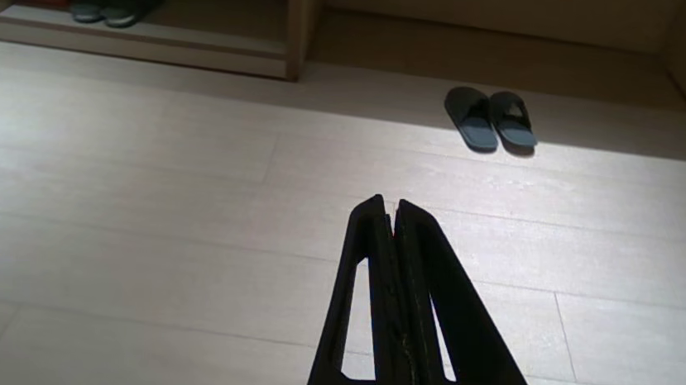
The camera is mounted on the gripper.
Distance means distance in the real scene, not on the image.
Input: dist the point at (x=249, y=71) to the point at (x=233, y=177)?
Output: About 1.4 ft.
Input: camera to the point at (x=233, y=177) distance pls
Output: About 3.8 ft.
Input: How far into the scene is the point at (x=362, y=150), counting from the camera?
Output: About 4.2 ft.
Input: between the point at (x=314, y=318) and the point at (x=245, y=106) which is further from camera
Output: The point at (x=245, y=106).
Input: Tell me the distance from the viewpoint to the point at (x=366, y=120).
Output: About 4.5 ft.
